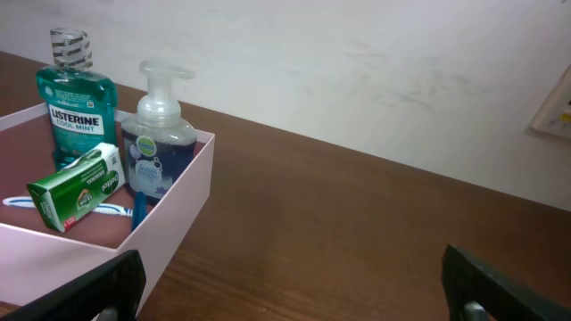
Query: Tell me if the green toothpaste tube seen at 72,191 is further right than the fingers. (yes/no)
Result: No
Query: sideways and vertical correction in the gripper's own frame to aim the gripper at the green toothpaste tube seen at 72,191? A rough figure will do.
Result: Left by 21 cm / down by 7 cm
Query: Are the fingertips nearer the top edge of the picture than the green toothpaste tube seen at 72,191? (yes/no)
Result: No
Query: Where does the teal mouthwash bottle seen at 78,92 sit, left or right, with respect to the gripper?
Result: Left
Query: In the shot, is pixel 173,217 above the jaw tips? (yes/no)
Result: Yes
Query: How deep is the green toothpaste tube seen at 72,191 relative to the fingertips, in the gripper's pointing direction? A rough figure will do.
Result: Roughly 17 cm
